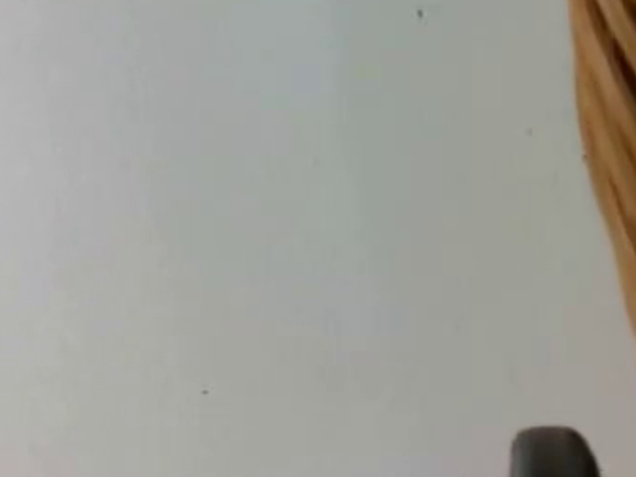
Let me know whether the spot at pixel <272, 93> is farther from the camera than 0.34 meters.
No
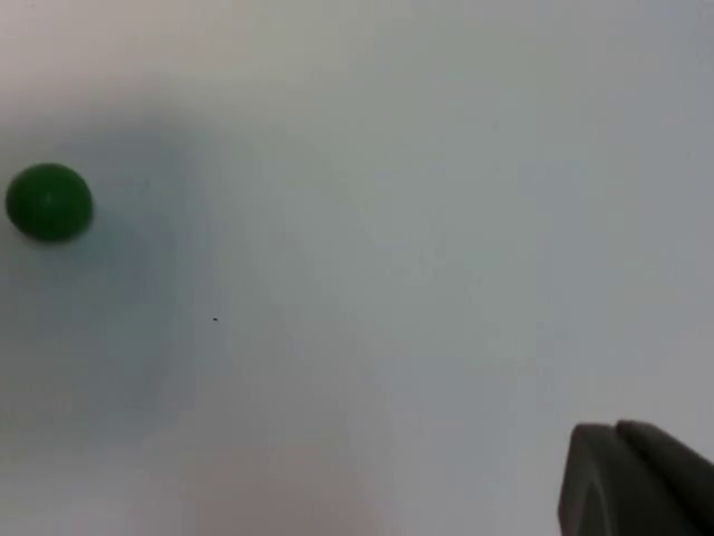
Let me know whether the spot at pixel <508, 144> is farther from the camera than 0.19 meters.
Yes
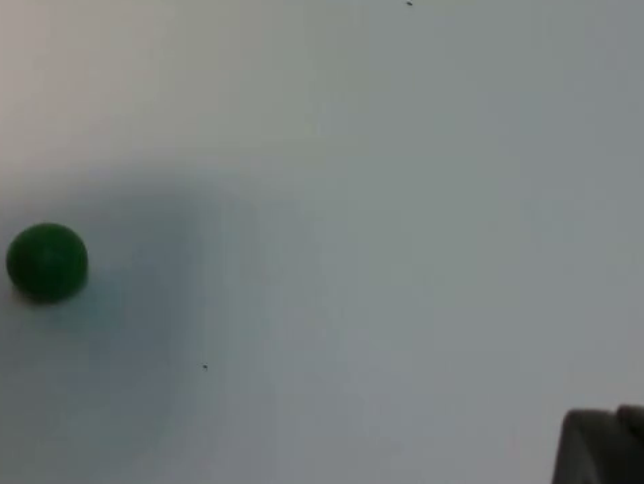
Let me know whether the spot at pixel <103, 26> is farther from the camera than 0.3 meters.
Yes
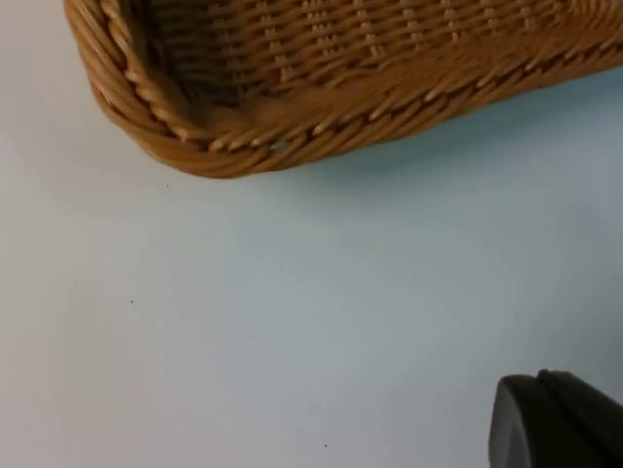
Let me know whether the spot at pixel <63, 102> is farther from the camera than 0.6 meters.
No
